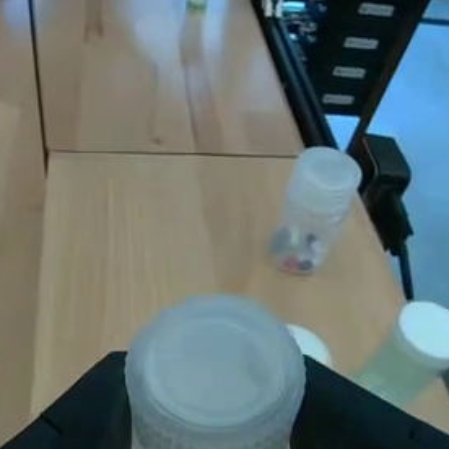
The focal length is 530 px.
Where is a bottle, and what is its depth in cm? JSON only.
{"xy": [327, 173], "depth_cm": 25.2}
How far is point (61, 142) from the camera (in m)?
0.41
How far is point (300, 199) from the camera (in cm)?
25.8
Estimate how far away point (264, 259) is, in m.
0.30
